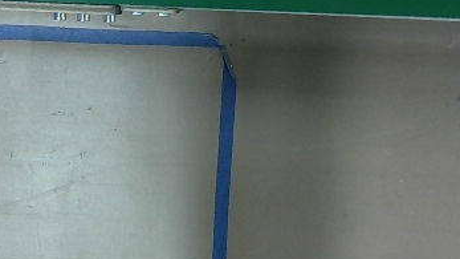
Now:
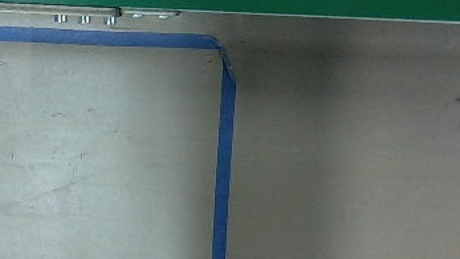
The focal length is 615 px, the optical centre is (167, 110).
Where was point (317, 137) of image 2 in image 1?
[318, 136]
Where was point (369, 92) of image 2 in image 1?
[370, 91]
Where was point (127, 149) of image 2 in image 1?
[127, 148]
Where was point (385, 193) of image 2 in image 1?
[386, 192]
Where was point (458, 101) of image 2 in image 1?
[459, 100]
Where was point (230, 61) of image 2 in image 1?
[230, 60]
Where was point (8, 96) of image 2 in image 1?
[7, 95]
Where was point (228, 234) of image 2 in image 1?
[228, 234]
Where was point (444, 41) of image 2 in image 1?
[446, 40]
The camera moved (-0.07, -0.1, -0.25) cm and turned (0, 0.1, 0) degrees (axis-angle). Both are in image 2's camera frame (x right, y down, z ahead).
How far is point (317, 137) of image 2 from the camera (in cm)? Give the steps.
Same point in image 1: (318, 136)
Lens distortion: small
Without the rotation = (318, 136) rotated by (0, -0.1, 0) degrees = (317, 136)
Disparity in y = 136 - 137 = -1 px, too small to triangulate
Depth by eye: about 43.4 cm
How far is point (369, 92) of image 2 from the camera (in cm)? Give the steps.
Same point in image 1: (370, 91)
Lens distortion: small
Without the rotation = (370, 91) rotated by (0, -0.1, 0) degrees = (369, 91)
Disparity in y = 91 - 92 = -1 px, too small to triangulate
Depth by eye: about 42.8 cm
